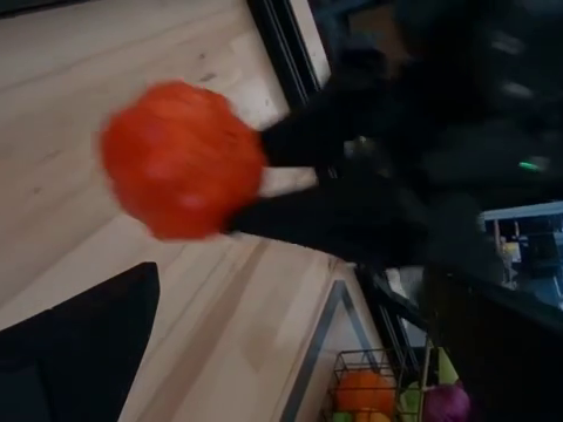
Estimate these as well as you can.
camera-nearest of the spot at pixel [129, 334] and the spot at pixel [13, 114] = spot at pixel [129, 334]
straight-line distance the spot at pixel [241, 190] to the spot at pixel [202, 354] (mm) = 193
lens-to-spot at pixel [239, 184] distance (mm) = 170
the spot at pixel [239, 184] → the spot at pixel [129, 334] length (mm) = 95
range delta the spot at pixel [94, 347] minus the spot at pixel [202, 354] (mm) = -237
